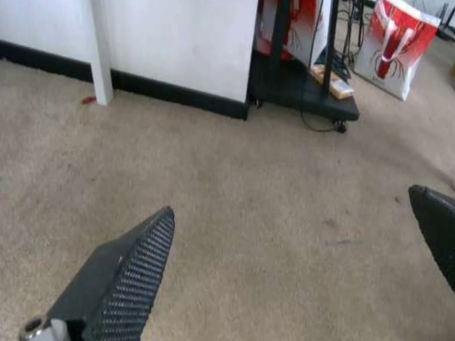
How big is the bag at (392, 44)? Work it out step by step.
True size ≈ 26.8 cm
Edge pixels: (366, 33), (420, 57)
Size in pixels = sqrt((420 - 366)^2 + (57 - 33)^2) = 59 px
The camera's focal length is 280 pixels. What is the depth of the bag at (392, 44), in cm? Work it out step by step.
Distance from the camera = focal length * true size / size in pixels = 280 * 26.8 / 59 = 127.2 cm
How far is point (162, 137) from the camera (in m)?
0.830
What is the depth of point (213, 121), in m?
0.932
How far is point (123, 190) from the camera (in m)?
0.674
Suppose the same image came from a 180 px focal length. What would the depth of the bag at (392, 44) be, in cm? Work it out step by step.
Distance from the camera = focal length * true size / size in pixels = 180 * 26.8 / 59 = 81.8 cm
